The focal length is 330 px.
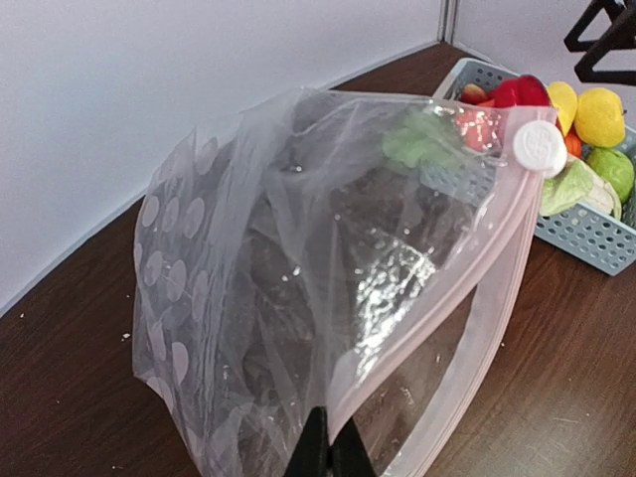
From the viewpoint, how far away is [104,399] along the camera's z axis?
0.891 ft

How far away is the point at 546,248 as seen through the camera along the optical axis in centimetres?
31.9

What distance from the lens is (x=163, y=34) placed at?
31.6 centimetres

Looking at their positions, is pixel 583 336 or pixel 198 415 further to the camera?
pixel 583 336

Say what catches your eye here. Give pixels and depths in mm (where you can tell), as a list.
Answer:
- pink zipper [484,260]: 65 mm
- zip-top bag [258,258]
- white slider [538,147]

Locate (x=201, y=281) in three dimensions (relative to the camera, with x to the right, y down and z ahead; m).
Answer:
(-0.079, 0.021, 0.200)

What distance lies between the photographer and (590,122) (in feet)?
0.96

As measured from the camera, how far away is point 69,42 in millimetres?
245

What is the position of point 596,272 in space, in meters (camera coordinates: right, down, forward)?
(0.309, 0.027, 0.296)

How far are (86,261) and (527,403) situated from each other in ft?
1.73

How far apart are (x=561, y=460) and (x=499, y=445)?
0.07 metres

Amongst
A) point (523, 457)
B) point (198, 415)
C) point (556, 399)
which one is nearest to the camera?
point (198, 415)

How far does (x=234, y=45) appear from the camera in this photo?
38.6 cm

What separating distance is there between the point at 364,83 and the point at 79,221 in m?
0.49

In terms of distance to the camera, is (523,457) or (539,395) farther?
(539,395)

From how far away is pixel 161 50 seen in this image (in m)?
0.33

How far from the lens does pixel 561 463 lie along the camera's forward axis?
0.20 m

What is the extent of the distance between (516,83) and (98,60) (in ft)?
1.48
